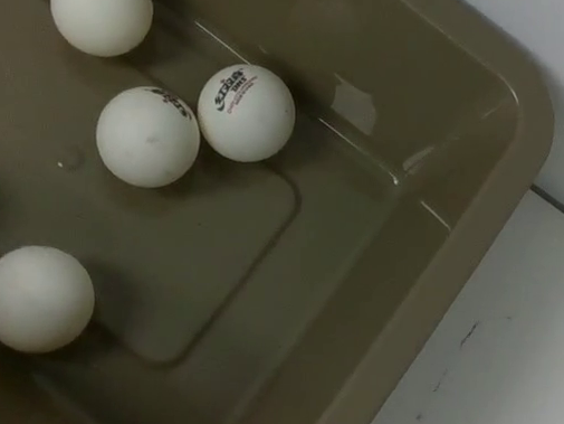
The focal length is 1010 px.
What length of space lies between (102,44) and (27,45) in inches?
1.52

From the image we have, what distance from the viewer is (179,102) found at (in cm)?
42.4

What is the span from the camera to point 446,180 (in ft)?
1.35

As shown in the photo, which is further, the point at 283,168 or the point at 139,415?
the point at 283,168

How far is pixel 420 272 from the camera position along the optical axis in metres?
0.35

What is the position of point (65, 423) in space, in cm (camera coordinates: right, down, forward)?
(-8.3, 8.2, 39.9)

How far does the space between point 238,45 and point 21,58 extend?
0.09 m

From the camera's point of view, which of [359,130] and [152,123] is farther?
[359,130]

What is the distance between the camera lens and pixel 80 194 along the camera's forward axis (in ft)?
1.42

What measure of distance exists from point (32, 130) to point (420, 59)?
0.548 ft

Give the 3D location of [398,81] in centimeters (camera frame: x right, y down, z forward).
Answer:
(4.7, -5.3, 41.0)

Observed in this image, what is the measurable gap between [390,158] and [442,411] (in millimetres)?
114

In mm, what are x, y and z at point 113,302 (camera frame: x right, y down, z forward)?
(-69, 37, 423)

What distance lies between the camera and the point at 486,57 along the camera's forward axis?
14.63 inches

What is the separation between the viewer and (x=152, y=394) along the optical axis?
41.4 cm

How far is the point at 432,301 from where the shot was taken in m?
0.34

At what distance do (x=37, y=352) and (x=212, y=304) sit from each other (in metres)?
0.07

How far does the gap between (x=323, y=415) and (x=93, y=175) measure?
164mm

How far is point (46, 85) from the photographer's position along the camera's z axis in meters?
0.45

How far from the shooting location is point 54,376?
41.1 cm
